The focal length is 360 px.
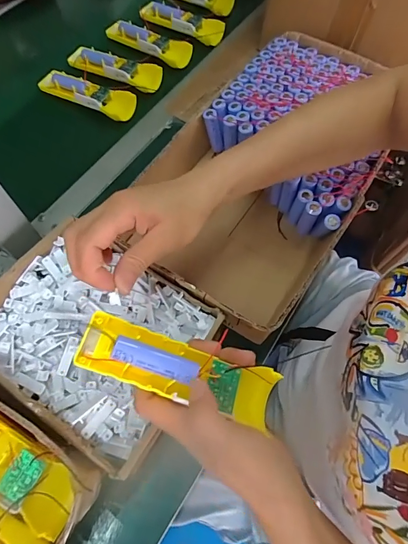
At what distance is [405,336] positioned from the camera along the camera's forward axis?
245mm

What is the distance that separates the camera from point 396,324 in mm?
253

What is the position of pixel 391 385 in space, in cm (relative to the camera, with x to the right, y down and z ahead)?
(12.2, 7.3, 24.1)

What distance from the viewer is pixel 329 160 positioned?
0.354 meters

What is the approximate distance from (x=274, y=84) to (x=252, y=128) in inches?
3.12

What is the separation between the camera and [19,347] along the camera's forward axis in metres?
0.358

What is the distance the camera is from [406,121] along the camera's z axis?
1.102 feet

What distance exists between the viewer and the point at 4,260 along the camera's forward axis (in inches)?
17.46

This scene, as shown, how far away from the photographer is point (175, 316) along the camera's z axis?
370mm

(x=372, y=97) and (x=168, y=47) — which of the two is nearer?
(x=372, y=97)

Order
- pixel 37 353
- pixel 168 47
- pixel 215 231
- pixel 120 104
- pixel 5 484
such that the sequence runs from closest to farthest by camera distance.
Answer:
1. pixel 5 484
2. pixel 37 353
3. pixel 215 231
4. pixel 120 104
5. pixel 168 47

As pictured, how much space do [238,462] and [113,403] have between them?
0.141m

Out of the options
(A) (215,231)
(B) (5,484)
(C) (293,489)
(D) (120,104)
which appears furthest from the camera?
(D) (120,104)

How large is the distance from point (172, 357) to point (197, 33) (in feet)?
1.878

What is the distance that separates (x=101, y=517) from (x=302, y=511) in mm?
204

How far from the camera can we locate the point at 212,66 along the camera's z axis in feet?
1.903

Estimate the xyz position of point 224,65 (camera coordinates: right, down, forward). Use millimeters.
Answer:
(33, -344, 581)

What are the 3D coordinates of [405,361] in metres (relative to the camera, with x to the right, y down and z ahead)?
(0.132, 0.057, 0.240)

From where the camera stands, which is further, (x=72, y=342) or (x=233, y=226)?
(x=233, y=226)

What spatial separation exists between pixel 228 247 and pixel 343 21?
36.8cm

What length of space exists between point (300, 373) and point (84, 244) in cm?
32.7

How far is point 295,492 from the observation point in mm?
257
